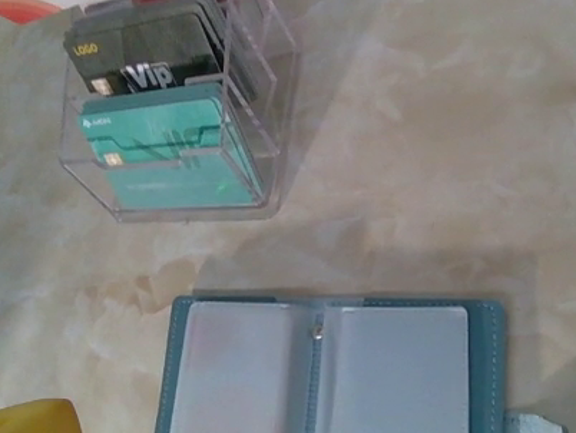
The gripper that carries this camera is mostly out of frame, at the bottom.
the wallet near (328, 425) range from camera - 9 in
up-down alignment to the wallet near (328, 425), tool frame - down 4 in
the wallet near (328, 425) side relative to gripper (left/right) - left
